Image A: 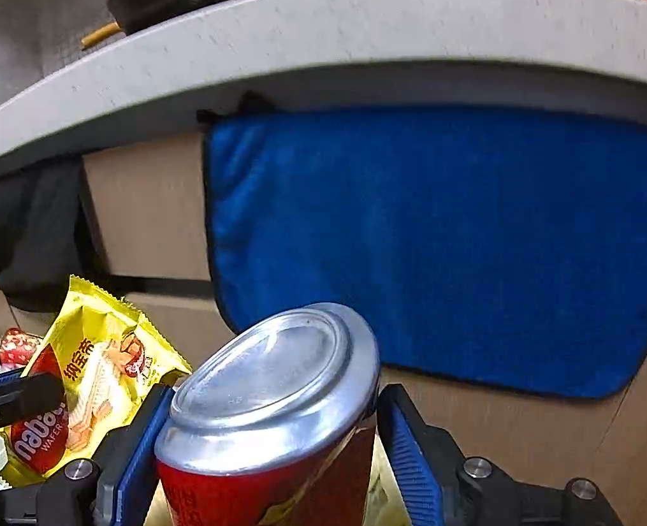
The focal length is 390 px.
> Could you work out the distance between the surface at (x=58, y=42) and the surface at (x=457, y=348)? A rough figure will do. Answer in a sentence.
The 3D distance between the surface at (x=58, y=42) and the surface at (x=457, y=348) comes to 1296mm.
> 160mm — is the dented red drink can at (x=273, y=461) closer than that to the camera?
yes
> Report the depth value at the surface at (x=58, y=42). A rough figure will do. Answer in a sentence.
The estimated depth of the surface at (x=58, y=42) from the camera is 854mm.
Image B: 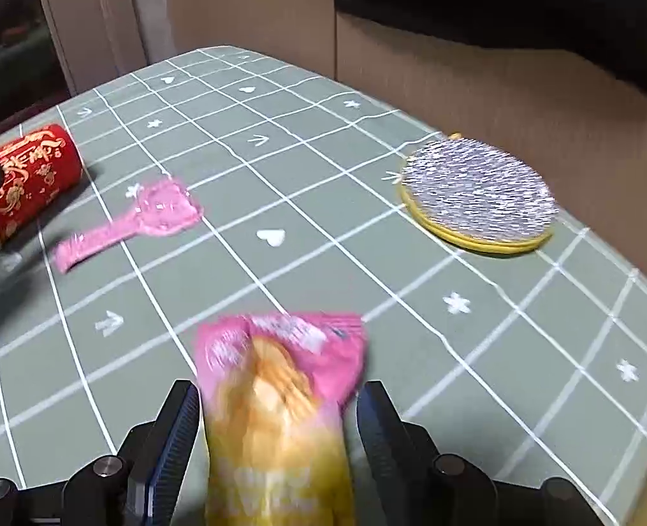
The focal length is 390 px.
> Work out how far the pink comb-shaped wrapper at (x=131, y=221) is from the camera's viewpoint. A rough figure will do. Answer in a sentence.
From the lens, the pink comb-shaped wrapper at (x=131, y=221) is about 221mm away.
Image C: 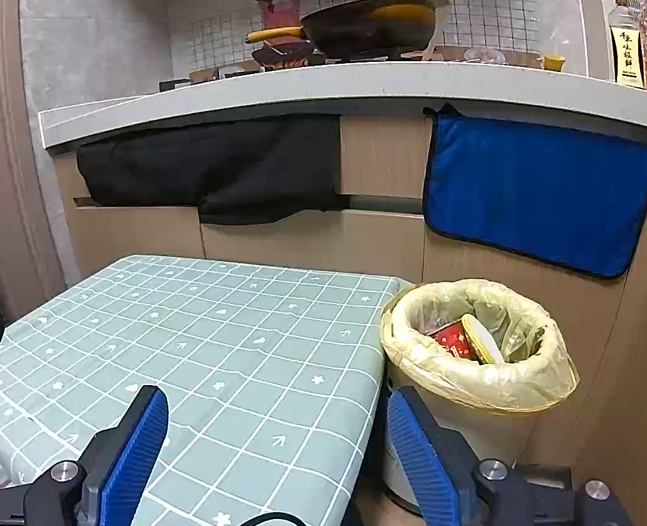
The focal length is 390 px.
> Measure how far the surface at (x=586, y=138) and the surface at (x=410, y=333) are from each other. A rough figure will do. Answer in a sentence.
Taking depth into account, the surface at (x=586, y=138) and the surface at (x=410, y=333) are 392mm apart.
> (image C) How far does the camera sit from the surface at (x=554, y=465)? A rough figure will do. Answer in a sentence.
The surface at (x=554, y=465) has a depth from the camera of 669mm.
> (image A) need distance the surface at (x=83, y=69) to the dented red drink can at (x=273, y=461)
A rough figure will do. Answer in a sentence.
The 3D distance between the surface at (x=83, y=69) and the dented red drink can at (x=273, y=461) comes to 315mm.
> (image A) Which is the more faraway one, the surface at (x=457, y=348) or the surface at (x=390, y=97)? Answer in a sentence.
Comparing how far the surface at (x=457, y=348) and the surface at (x=390, y=97) are from the camera, the farther is the surface at (x=457, y=348).
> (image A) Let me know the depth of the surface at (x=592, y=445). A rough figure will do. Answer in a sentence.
The surface at (x=592, y=445) sits 281mm from the camera.
